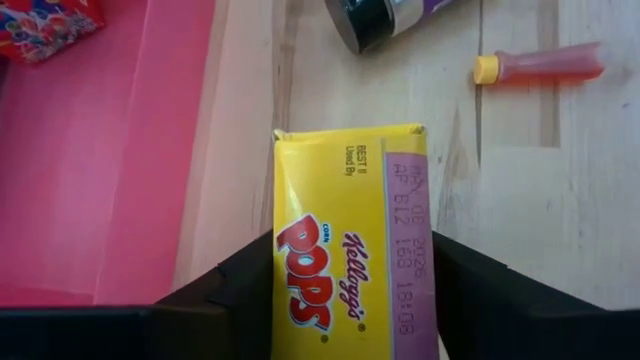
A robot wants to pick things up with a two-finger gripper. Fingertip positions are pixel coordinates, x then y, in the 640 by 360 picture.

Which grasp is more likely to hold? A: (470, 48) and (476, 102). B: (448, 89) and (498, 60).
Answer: A

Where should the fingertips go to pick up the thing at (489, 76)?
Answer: [[529, 40], [534, 99]]

